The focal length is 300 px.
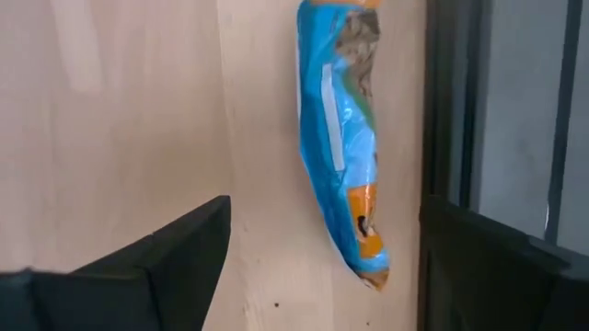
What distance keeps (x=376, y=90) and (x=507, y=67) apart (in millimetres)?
68

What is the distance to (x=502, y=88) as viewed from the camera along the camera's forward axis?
148mm

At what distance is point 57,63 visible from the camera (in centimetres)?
11.2

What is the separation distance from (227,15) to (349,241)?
106mm

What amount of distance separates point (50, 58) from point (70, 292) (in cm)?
10.9

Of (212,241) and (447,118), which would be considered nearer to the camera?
(212,241)

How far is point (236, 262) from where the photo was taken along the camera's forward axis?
0.472ft

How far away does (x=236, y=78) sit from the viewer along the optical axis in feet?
0.420

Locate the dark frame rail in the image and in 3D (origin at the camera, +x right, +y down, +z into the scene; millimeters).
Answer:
(445, 101), at (73, -30, 143)

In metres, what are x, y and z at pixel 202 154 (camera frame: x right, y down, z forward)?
(-0.041, -0.004, 0.131)

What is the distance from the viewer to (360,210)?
12.1 cm

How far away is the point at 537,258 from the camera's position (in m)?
0.062

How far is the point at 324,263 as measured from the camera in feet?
0.509

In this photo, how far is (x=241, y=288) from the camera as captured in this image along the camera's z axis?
147 millimetres

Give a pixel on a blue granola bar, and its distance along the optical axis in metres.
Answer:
[345,138], 0.119 metres

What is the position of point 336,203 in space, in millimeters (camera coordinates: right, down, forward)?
(17, 16, 121)

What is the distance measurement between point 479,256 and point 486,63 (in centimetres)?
10.4

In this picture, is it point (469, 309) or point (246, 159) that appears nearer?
point (469, 309)
